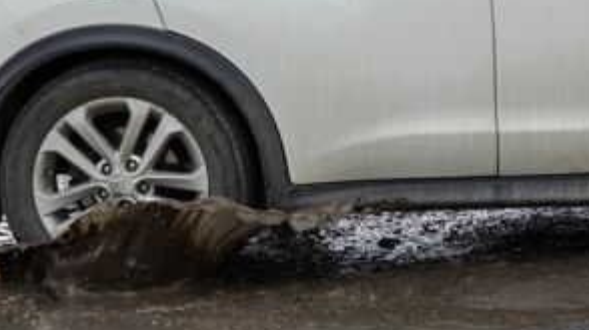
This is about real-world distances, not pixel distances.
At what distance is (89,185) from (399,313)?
1005 millimetres

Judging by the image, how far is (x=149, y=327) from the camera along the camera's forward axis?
6.12 metres

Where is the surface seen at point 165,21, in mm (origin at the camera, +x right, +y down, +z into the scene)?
(-369, -412, 6348)

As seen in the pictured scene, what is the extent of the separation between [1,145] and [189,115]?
61 cm

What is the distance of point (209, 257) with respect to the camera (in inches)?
255

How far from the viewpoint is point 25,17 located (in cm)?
641

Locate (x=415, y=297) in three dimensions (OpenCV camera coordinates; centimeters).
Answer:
(35, 38, 637)

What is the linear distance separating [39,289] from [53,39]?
74 centimetres

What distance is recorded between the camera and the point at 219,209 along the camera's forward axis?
6.37 meters

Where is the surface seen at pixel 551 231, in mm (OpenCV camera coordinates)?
(825, 212, 7091)

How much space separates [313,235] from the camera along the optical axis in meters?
7.18

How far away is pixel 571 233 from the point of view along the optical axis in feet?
23.1

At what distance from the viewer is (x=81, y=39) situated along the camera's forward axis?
6.40m

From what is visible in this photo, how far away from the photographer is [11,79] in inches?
254

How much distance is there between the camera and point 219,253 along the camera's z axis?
21.2ft

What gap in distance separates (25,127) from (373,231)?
51.0 inches

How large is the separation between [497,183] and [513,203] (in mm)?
74

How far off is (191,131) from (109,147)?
0.83 ft
